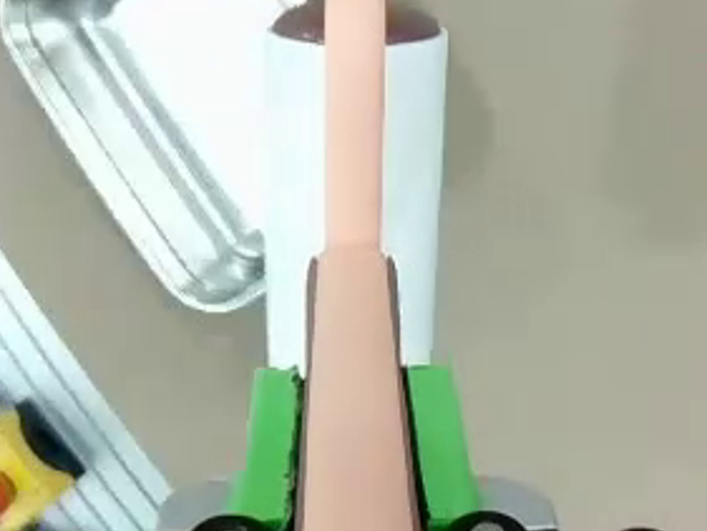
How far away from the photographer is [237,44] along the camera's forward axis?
1.379 feet

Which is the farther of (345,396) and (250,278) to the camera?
(250,278)

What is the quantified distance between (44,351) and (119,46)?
13.44 inches

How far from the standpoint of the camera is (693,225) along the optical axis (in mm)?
387

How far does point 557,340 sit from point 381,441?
30.1cm

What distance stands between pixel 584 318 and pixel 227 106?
0.196 m

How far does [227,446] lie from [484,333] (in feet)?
0.516

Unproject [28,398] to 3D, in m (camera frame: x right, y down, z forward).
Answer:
(-0.266, 0.112, 0.716)

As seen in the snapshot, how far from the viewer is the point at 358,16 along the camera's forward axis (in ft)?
0.586

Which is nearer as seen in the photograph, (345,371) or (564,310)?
(345,371)

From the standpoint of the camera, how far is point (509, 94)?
39.3 cm

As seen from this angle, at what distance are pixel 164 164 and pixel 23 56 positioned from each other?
0.288 feet

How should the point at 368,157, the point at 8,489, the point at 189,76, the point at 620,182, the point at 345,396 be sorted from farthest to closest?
1. the point at 8,489
2. the point at 189,76
3. the point at 620,182
4. the point at 368,157
5. the point at 345,396

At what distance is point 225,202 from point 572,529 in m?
0.240

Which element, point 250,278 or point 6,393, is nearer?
point 250,278

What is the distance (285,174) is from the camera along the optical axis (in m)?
0.211

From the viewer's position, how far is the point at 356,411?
0.139 meters

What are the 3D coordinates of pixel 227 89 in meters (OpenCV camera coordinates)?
(-0.060, -0.084, 0.428)

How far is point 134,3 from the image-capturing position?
1.408 feet

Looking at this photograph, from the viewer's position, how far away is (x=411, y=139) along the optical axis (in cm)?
21.5

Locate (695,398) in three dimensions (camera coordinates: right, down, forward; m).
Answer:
(0.161, 0.064, 0.409)

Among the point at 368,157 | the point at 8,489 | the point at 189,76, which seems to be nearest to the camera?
the point at 368,157

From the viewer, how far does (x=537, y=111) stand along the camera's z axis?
0.392 metres
